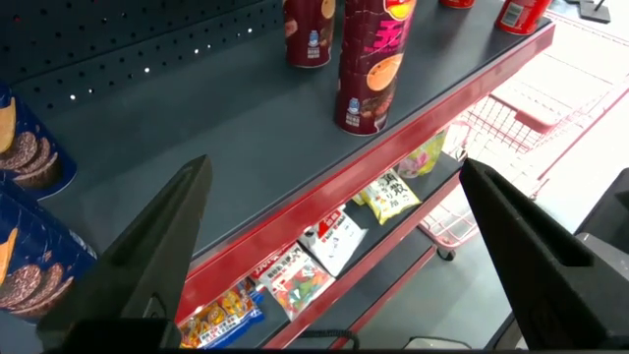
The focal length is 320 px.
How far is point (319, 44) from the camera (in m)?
0.42
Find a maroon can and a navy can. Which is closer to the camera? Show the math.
Maroon can: pixel (302, 52), depth ≈ 42.9 cm
Navy can: pixel (46, 256), depth ≈ 21.5 cm
Comparison: 21.5 < 42.9
Closer: navy can
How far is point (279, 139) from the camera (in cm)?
38.0
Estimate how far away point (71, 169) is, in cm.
34.1
